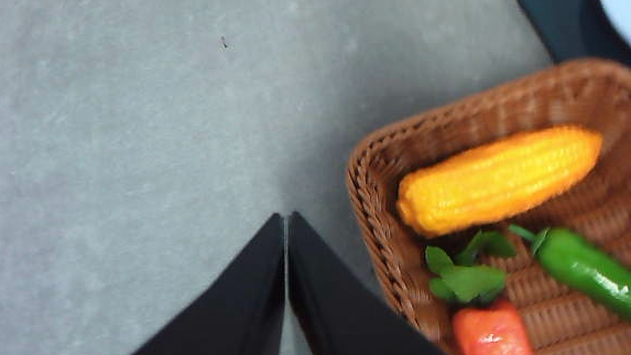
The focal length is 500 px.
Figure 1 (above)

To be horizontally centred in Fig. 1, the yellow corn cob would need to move left.
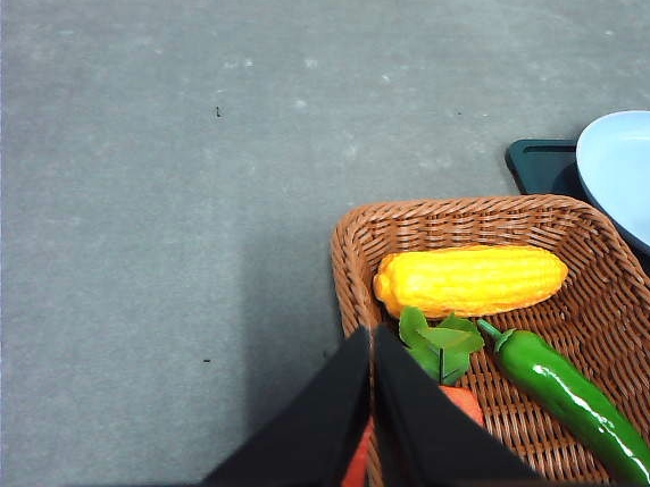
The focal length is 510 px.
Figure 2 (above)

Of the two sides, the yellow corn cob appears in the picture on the right.
